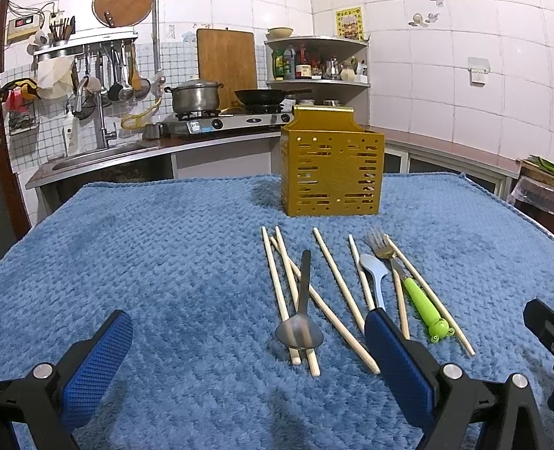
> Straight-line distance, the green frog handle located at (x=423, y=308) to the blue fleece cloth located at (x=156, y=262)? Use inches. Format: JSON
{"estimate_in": 11.3}
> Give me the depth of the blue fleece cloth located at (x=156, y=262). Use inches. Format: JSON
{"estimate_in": 11.9}
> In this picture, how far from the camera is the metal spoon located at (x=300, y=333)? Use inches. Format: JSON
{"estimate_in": 7.8}
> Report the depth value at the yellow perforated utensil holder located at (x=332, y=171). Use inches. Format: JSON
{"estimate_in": 15.9}
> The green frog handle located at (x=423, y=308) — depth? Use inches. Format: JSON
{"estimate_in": 8.9}
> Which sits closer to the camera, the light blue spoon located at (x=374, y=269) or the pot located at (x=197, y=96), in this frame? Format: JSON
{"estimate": "light blue spoon"}
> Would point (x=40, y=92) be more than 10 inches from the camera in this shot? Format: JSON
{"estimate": true}
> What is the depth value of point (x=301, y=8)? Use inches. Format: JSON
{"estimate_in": 72.5}
